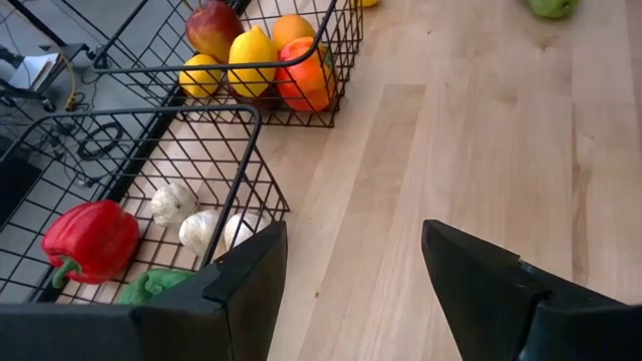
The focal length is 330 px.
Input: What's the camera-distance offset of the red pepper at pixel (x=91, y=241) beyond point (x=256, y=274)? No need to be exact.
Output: 24 cm.
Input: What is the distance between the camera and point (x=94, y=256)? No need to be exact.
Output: 32 cm.
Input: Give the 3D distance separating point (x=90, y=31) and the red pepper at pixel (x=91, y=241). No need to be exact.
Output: 324 cm.
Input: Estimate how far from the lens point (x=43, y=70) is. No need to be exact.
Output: 235 cm.
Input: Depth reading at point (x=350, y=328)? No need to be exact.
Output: 27 cm.
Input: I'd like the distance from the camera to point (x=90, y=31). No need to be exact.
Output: 271 cm.
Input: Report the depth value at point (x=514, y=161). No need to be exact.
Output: 30 cm.
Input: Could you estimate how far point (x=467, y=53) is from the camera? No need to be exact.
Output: 38 cm.
